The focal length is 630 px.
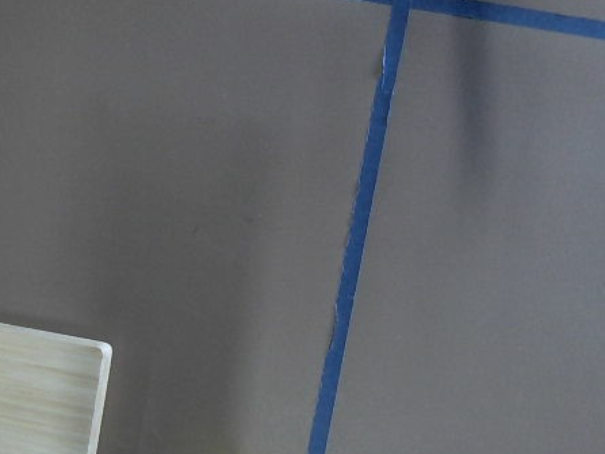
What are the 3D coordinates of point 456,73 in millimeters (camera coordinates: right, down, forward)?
(88, -87, 366)

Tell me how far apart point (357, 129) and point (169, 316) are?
155 millimetres

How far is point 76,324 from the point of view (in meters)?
0.37

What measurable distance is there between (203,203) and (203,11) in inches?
4.41

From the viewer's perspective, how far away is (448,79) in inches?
14.39

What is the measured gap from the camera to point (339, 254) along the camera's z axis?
1.196 ft

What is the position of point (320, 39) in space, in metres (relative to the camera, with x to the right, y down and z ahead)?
(0.010, -0.108, 0.368)

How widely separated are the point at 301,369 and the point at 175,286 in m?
0.09

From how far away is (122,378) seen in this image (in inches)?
14.38

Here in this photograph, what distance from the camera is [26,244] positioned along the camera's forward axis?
0.37m

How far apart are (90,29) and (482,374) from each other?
1.003ft

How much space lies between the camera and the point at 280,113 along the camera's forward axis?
36.7 cm

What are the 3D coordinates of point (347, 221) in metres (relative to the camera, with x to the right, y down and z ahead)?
(0.026, -0.003, 0.365)

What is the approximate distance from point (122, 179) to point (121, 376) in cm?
11.7

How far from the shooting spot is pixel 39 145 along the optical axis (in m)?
0.37

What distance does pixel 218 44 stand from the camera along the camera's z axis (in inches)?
14.54

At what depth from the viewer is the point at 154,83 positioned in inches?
14.56

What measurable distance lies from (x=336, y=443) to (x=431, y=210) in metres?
0.15
